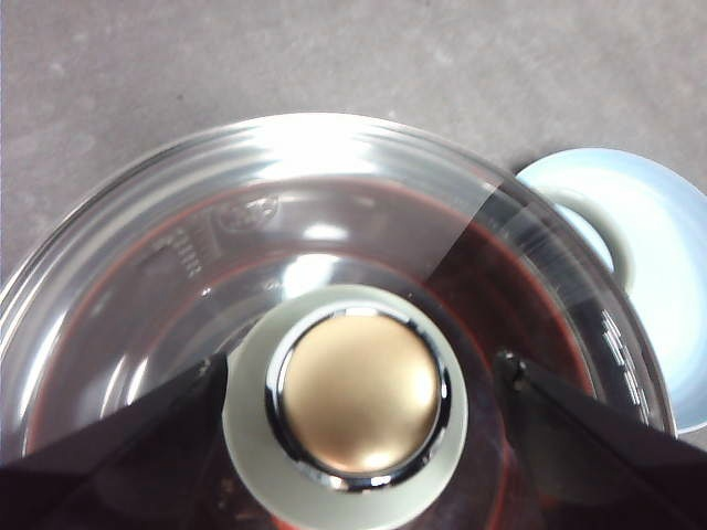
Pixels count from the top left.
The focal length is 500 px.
If the photo were flipped upside down, which of the lid at (266, 240) or the gold-capped knob at (361, 375) would end up nearer the top edge?
The gold-capped knob
Does `assert z(the lid at (266, 240)) >= z(the gold-capped knob at (361, 375))` pass, with z the distance along the camera's optical axis?
Yes
